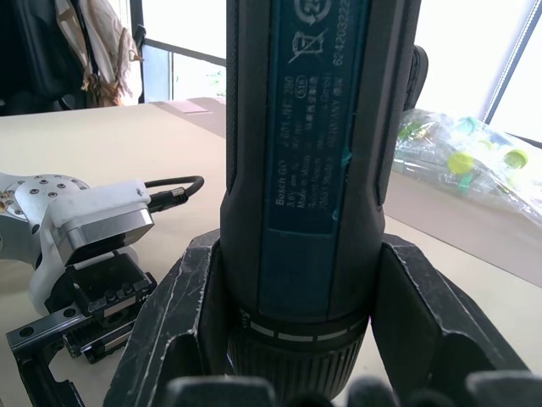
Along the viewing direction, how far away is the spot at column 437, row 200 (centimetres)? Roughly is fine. ~48 centimetres
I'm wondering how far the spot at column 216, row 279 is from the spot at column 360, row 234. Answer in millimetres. ~32 millimetres
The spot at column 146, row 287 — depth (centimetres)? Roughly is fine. ~20 centimetres
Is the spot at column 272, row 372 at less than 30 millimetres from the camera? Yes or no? no
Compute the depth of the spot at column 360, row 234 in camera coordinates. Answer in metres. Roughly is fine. ~0.07 metres
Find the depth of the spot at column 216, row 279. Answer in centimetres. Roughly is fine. ~7 centimetres
